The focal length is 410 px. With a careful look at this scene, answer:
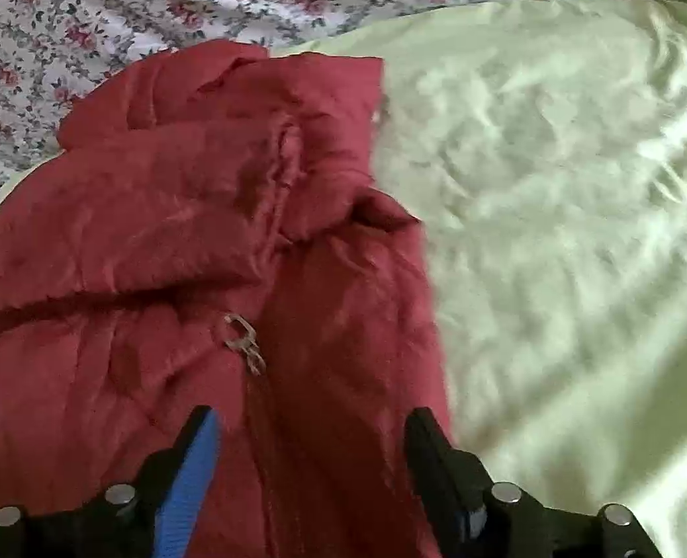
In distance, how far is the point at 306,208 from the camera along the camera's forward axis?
249 millimetres

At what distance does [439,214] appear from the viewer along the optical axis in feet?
0.838

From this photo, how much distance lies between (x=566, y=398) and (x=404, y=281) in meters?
0.095

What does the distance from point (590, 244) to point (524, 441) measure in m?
0.121

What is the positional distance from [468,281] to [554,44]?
30.3cm

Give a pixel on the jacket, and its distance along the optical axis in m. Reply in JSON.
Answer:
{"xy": [194, 266], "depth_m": 0.241}

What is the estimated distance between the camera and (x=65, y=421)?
8.62 inches

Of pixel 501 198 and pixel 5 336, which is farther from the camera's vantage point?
pixel 5 336

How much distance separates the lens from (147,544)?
58 mm

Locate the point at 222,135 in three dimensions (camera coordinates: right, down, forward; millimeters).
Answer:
(-83, -103, 266)

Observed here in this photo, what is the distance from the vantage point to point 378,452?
0.132 metres

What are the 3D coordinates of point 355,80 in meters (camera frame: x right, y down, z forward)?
(0.012, -0.155, 0.292)

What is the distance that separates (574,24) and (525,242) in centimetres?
33.1

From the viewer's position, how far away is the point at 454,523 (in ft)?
0.226

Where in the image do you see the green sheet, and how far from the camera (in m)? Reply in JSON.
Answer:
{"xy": [598, 226], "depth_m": 0.207}

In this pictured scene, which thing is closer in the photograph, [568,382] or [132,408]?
[568,382]

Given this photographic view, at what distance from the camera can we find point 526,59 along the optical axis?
322mm

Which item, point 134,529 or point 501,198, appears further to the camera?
point 501,198

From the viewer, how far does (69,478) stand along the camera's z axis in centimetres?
18.9
